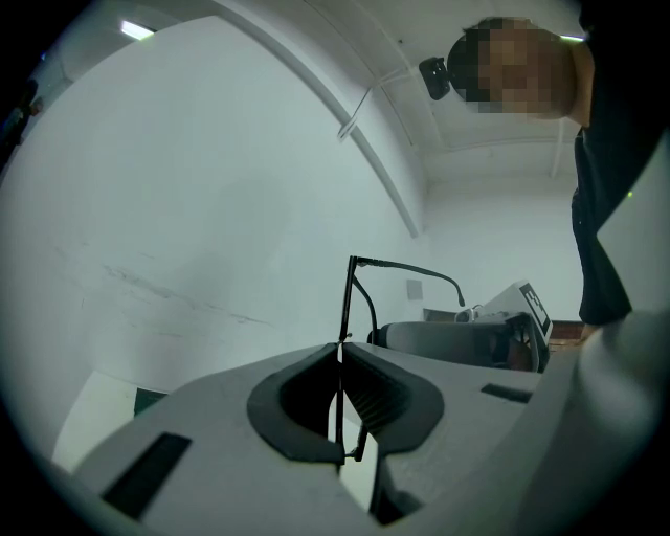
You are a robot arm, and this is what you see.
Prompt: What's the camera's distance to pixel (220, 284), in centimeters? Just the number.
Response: 38.6

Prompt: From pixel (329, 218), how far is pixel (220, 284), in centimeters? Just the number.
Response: 49.6

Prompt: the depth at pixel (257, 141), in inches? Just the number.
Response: 16.5

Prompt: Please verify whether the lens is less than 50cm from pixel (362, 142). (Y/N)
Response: N.

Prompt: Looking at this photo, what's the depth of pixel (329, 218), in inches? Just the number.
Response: 26.9

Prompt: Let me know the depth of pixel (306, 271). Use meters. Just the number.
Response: 0.603

